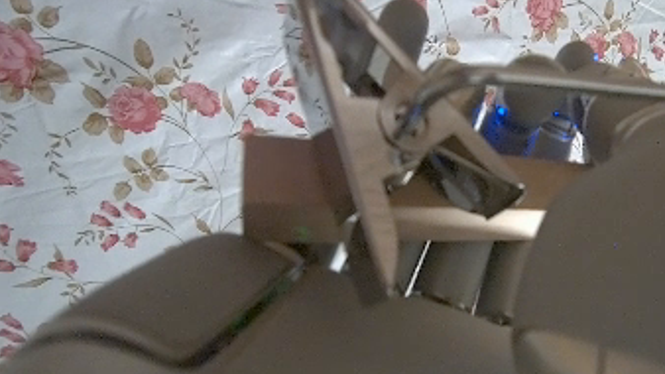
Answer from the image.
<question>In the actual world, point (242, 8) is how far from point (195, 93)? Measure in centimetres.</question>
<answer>roughly 10.2 centimetres</answer>
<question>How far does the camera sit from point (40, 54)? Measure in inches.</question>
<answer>Looks like 20.7 inches.</answer>
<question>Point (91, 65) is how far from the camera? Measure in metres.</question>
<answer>Roughly 0.536 metres.</answer>
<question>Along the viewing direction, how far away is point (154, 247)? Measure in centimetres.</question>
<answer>The depth is 62.5 centimetres.</answer>
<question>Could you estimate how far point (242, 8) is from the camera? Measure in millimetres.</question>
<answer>Close to 523 millimetres.</answer>
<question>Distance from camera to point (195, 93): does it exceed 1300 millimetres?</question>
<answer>No.</answer>
